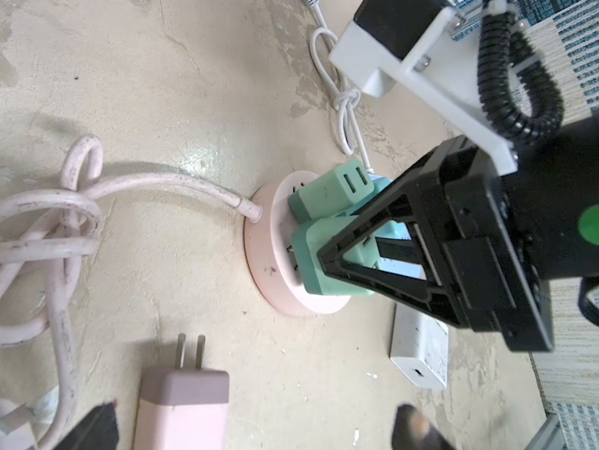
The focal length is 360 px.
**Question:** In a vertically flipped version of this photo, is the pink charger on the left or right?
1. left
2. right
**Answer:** 1. left

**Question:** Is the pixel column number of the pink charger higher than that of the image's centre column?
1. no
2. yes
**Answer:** 1. no

